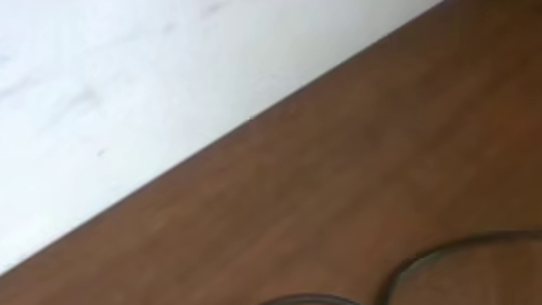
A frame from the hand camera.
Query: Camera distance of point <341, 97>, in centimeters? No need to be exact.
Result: 47 centimeters
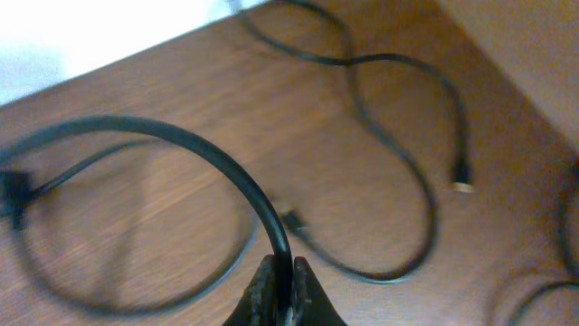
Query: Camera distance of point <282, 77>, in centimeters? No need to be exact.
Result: 29 centimeters
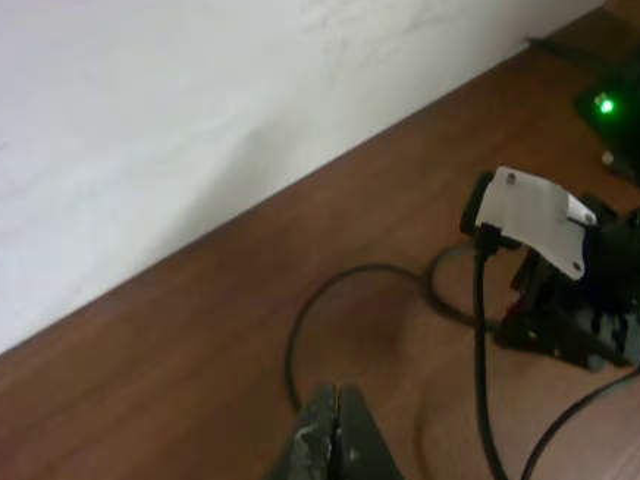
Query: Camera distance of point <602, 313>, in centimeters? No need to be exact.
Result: 28 centimeters
